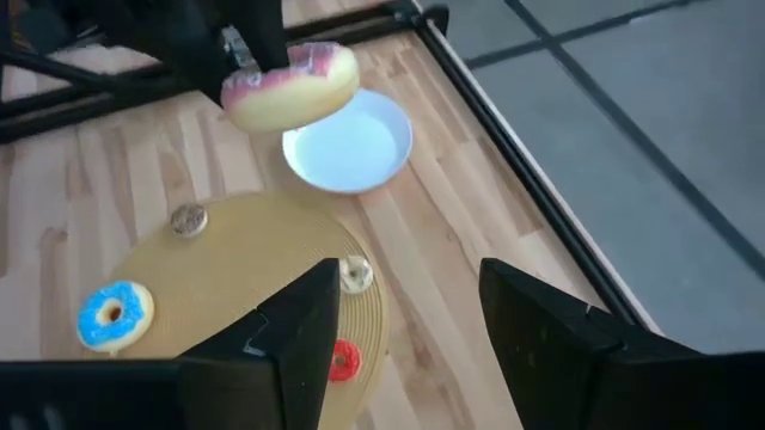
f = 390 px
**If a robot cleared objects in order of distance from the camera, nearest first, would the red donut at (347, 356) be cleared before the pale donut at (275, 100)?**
no

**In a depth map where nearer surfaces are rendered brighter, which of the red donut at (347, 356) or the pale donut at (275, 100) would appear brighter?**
the pale donut

